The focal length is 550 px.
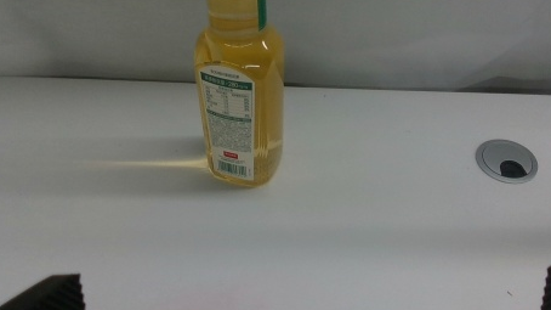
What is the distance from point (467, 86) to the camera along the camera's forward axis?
0.617 metres

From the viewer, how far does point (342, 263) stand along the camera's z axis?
1.399 ft

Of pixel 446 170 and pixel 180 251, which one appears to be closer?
pixel 180 251

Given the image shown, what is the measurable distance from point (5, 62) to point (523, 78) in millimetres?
561

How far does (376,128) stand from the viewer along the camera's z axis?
1.761 ft

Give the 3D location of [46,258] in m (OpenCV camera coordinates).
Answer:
(-0.175, 0.079, 0.425)

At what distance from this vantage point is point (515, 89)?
0.625 metres

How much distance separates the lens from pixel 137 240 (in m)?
0.439

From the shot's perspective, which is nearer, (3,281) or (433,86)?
(3,281)

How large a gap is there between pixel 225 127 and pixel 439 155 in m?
0.211

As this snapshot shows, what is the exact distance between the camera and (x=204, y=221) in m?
0.452

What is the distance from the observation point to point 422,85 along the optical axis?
0.612 m

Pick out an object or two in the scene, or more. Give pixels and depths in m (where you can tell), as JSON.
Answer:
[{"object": "round grey cable port", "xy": [505, 159]}, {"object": "yellow juice bottle", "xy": [238, 78], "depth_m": 0.391}]

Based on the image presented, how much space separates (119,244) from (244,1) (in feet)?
0.694

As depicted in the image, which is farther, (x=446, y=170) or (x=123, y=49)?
(x=123, y=49)

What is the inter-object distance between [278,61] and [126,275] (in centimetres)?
19.8

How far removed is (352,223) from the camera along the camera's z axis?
454 millimetres

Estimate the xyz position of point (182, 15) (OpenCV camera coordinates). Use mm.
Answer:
(-91, -136, 542)
